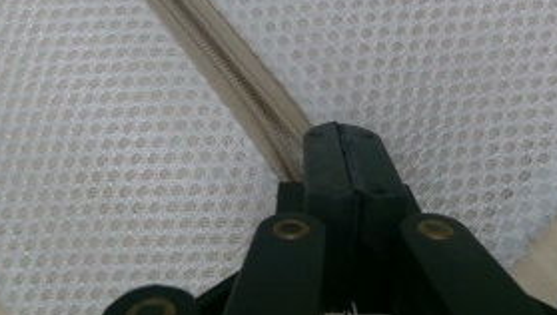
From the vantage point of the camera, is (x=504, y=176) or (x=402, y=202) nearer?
(x=402, y=202)

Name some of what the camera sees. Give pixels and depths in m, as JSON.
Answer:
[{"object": "tan track", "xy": [188, 16], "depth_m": 0.120}]

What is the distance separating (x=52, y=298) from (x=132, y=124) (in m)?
0.05

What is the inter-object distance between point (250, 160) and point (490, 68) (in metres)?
0.07

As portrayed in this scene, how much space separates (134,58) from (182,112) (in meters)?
0.02

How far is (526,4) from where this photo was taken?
111mm

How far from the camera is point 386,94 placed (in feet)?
0.37

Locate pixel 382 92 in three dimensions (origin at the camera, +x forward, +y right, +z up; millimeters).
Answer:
(112, 27, 17)

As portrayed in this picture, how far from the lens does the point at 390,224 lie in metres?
0.07

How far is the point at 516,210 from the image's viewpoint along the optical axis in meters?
0.10

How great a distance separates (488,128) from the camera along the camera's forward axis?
10.8 cm

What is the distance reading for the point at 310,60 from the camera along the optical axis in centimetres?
11.5

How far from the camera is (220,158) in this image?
0.11 metres

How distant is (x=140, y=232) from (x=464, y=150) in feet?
0.28

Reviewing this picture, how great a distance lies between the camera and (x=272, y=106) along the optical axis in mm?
115

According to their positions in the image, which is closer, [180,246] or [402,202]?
[402,202]

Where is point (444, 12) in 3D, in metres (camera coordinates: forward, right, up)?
(0.113, 0.045, 0.039)
